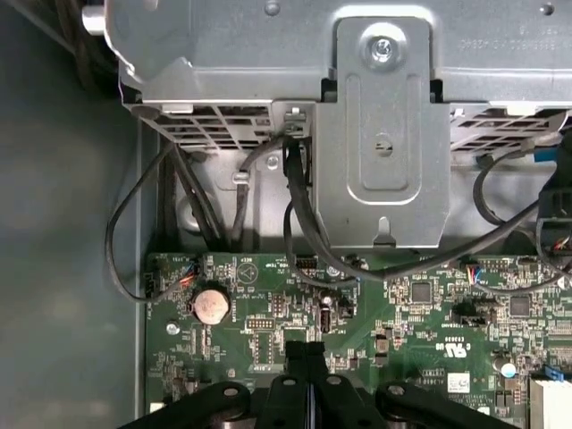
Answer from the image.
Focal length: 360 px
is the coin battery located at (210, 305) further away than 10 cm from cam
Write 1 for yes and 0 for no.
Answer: 1
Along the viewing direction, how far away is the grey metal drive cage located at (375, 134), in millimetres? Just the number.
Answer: 127
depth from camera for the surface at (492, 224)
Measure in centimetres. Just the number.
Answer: 22.0
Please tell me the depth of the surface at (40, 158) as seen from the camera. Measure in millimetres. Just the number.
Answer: 125
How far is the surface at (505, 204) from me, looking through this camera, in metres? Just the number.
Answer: 0.222
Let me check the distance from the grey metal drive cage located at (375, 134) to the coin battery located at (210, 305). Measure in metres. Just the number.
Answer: 0.133
